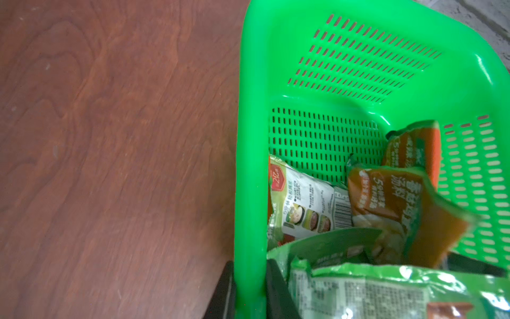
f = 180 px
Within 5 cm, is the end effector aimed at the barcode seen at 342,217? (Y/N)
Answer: N
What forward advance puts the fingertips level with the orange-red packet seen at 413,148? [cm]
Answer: 9.2
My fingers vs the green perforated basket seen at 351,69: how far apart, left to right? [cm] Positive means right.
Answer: 9.7
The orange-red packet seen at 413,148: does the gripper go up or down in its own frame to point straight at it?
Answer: up
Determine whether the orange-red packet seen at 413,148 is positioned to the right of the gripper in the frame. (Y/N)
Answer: Y
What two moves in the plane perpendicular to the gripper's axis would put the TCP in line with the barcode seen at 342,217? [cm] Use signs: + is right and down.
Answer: 9.0, 3.6
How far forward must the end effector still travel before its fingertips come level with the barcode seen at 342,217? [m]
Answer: 0.072
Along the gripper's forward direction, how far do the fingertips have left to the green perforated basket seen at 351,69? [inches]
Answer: 5.1
